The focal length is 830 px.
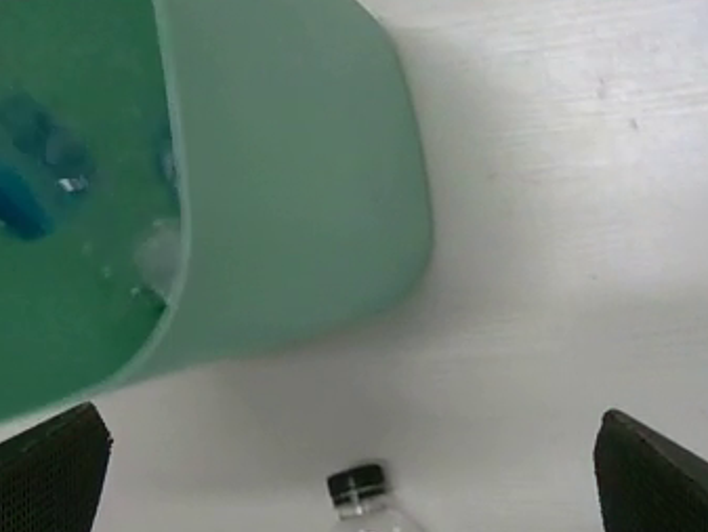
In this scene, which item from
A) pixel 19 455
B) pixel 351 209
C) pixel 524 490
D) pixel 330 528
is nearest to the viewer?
pixel 19 455

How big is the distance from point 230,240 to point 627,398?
263 mm

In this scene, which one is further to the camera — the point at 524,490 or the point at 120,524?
the point at 120,524

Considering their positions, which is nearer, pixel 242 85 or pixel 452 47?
pixel 242 85

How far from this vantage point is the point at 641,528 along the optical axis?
120 millimetres

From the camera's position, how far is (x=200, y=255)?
224mm

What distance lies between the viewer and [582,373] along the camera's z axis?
1.405 ft

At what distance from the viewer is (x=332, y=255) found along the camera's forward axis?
1.060 ft

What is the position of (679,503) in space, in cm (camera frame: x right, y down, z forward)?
(4.3, 3.1, 10.5)

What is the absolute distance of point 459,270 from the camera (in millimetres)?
456

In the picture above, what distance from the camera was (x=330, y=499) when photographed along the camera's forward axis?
48.6 cm

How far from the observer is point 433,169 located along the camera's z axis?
46.2 cm

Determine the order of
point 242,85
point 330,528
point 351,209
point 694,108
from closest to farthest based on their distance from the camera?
point 242,85 < point 351,209 < point 694,108 < point 330,528

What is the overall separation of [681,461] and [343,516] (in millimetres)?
363

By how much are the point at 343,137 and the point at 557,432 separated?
0.667 feet

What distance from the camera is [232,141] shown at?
24.5 centimetres

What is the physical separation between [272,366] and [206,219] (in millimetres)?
284

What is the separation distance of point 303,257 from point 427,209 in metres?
0.173

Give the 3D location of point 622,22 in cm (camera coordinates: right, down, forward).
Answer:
(13.7, -12.3, 42.3)

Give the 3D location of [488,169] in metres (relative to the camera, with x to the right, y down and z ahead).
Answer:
(0.073, -0.052, 0.450)

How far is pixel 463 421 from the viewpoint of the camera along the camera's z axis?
454 mm

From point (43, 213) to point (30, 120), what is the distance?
0.044 meters

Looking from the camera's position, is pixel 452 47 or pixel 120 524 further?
pixel 120 524
